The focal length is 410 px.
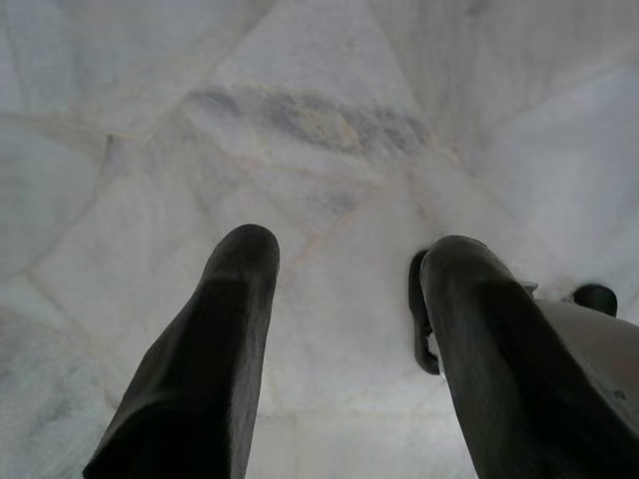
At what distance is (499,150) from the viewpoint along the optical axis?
634 millimetres

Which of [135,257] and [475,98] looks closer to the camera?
[475,98]

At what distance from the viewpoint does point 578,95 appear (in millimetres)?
623

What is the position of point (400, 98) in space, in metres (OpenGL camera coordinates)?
(0.127, 0.219, -0.645)

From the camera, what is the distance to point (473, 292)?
7.7 cm

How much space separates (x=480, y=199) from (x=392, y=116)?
19.1cm

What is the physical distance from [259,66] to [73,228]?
0.43m

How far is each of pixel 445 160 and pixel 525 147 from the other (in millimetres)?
124

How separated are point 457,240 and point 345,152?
57.5 centimetres

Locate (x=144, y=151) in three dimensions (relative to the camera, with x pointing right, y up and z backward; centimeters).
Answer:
(-30.3, 14.5, -69.5)

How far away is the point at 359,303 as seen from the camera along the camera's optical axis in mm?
661

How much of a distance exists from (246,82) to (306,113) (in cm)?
11.3

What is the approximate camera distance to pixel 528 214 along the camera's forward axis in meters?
0.64

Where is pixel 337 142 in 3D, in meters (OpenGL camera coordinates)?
(0.027, 0.152, -0.657)

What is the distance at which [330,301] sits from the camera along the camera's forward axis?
0.67m

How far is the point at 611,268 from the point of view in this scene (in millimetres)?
632

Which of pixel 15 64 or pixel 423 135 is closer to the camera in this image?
pixel 423 135

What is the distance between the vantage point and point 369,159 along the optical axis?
65.2 cm

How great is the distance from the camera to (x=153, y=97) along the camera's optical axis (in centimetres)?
68.8

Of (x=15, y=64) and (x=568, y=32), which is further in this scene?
(x=15, y=64)

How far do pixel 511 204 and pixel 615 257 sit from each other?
18.3 cm
